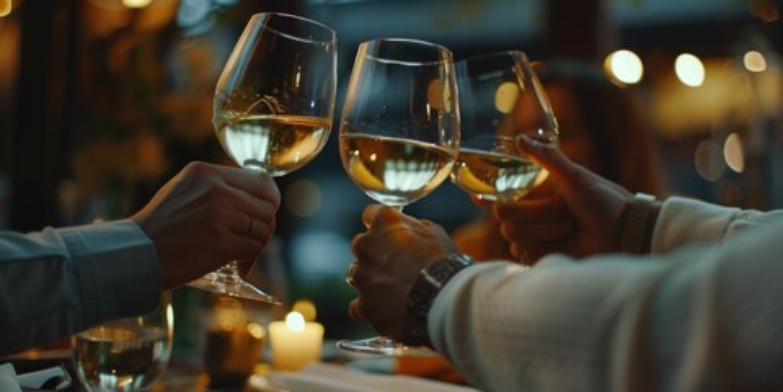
**Question:** If you measured the wine glass base located at <384, 347> with a tape, what would you get along its longest side? [inches]
**Answer:** It's about 2.8 inches long.

**Question:** To pick up the wine glass located at <400, 134>, how wide is it across? [inches]
**Answer:** I'd say 3.4 inches.

**Question:** Quick one: depth of the wine glass located at <400, 134>? [inches]
**Answer:** Roughly 37.3 inches from the viewpoint.

**Question:** Give me a length estimate for the wine glass located at <400, 134>. [inches]
**Answer:** Estimated 9.0 inches.

**Question:** How far apart are the wristwatch located at <429, 291> and the wine glass located at <400, 134> in real space, point to point? [inches]
**Answer:** Best guess: 6.4 inches.

